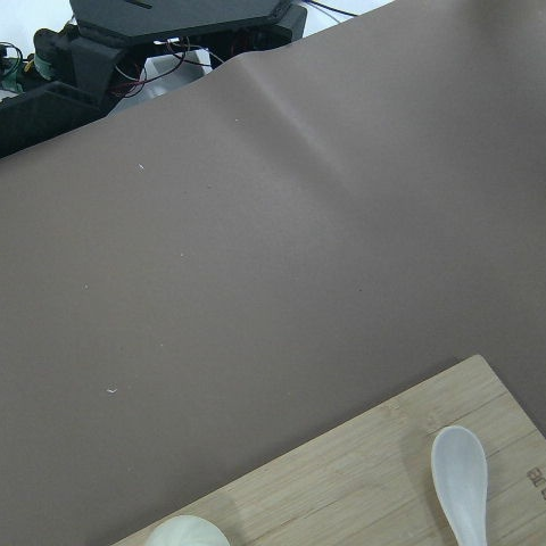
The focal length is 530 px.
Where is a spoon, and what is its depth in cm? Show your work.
Position in the image: (457, 454)
Edge pixels: (435, 485), (487, 485)
Apparent size = 487 - 435 = 52 px
Physical size ≈ 3.5 cm
Distance from the camera = focal length · physical size / apparent size = 530 · 3.5 / 52 = 35.7 cm
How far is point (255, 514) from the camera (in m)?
0.352
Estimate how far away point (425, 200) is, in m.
0.490
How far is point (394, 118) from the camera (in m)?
0.538
